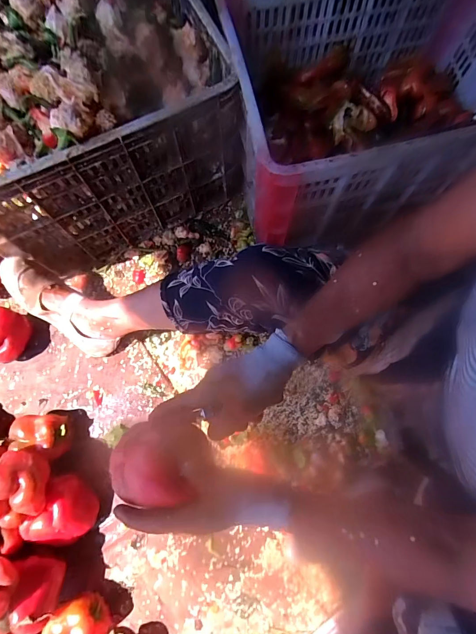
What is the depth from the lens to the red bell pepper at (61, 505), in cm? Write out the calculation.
Edge pixels: (75, 474), (29, 543)
Actual size across the view ≈ 15.0 cm
Size in the image = √((75 - 29)² + (543 - 474)²) = 83 px
Focal length ≈ 340 px
Distance from the camera = focal length · actual size / size in the image = 340 · 15.0 / 83 = 61.4 cm
